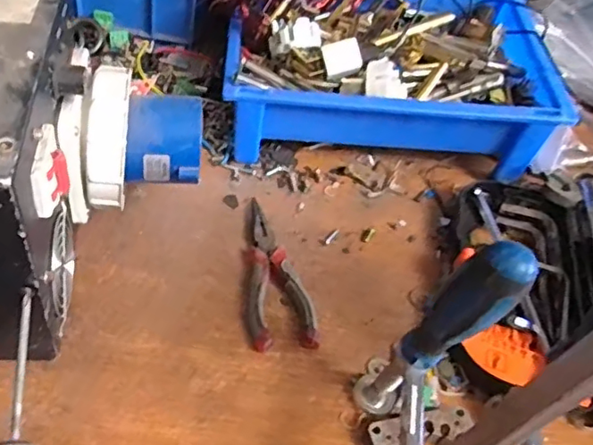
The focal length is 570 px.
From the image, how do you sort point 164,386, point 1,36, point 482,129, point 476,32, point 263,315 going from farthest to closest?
point 476,32
point 482,129
point 263,315
point 164,386
point 1,36

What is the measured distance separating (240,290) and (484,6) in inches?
16.60

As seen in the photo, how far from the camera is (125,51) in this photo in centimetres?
64.4

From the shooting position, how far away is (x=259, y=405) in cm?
41.5

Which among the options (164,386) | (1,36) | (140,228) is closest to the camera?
(1,36)

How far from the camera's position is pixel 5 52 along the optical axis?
0.314m

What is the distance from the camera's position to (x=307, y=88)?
0.532 m

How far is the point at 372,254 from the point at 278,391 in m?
0.164

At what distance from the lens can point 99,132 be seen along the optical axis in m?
0.374

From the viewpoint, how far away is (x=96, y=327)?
0.428 m

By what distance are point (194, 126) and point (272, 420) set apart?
220mm

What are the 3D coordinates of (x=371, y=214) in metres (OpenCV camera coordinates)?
(0.068, -0.008, 0.564)

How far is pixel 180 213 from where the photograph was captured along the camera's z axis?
52.2cm

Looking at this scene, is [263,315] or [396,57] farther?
[396,57]

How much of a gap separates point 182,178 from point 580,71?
50.7cm

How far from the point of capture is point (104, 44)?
63.8 cm

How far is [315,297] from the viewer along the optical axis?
489mm

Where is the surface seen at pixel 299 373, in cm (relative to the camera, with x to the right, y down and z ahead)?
(0.1, 11.5, 43.9)

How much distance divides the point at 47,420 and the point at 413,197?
0.394 metres

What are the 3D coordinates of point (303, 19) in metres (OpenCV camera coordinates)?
(0.004, -0.203, 0.586)

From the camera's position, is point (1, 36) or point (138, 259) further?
point (138, 259)

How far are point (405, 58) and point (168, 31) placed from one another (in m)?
0.273

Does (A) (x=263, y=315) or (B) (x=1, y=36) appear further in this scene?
(A) (x=263, y=315)
